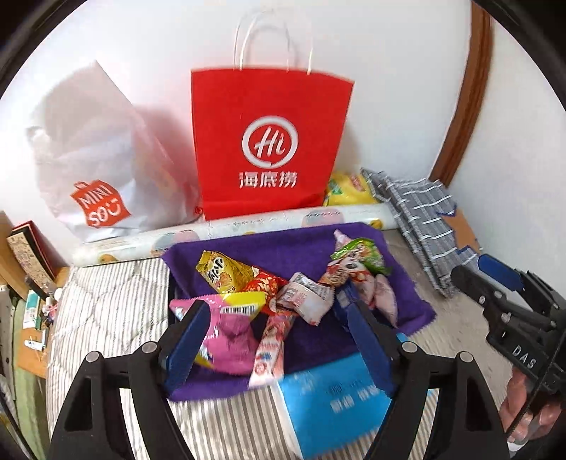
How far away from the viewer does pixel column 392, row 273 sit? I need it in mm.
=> about 304mm
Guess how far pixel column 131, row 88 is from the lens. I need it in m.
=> about 0.237m
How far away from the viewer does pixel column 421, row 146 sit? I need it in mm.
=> about 478mm
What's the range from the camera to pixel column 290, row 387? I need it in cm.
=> about 16.2cm
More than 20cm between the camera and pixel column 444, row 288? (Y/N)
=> Y
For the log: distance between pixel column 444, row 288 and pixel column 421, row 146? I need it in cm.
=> about 41.7cm
